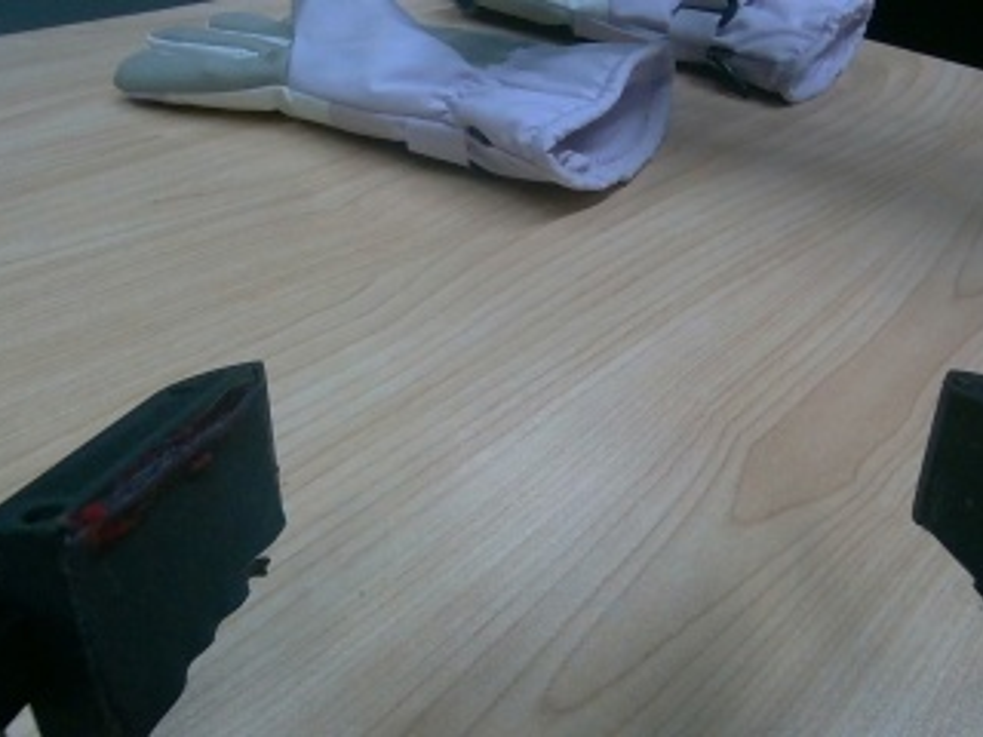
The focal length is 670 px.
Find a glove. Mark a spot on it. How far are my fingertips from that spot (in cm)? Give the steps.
Where the fingertips would meet: pixel (591, 413), depth ≈ 11.4 cm
Glove: pixel (532, 112), depth ≈ 23.6 cm
Ahead = object depth - fingertip depth = 23.6 - 11.4 = 12.2 cm
Right of the fingertips ≈ -1.0 cm
Down from the fingertips ≈ -9.9 cm
Straight-line distance = sqrt(ahead^2 + right^2 + down^2) = sqrt(12.2^2 + (-1.0)^2 + (-9.9)^2) = 15.7 cm
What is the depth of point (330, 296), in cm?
20.6
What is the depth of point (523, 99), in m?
0.243
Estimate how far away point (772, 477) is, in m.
0.159
